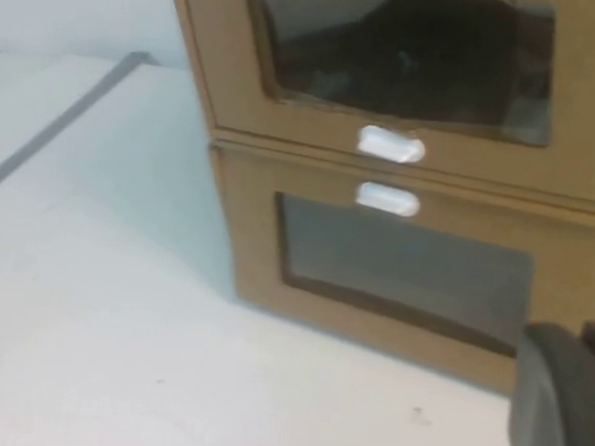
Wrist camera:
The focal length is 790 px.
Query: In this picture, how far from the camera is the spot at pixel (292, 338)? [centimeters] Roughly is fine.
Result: Approximately 60 centimeters
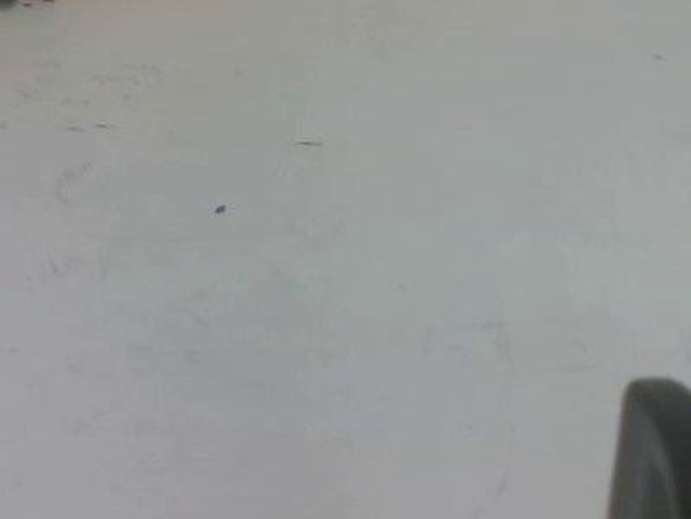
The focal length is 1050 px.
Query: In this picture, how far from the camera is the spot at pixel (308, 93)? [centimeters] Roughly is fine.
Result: Approximately 41 centimeters
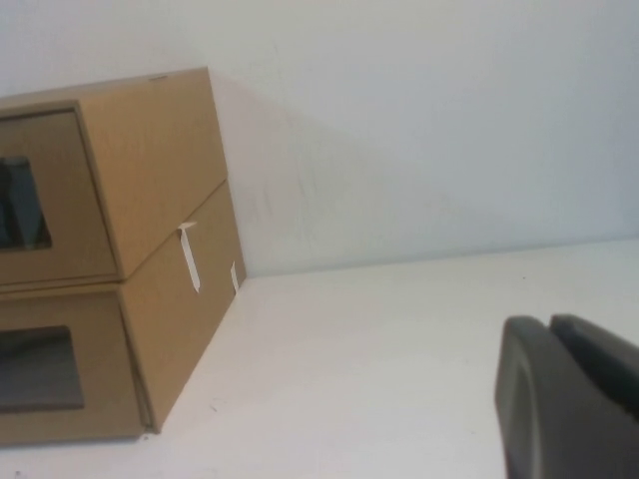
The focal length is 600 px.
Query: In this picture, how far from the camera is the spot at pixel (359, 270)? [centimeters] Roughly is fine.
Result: Approximately 83 centimeters
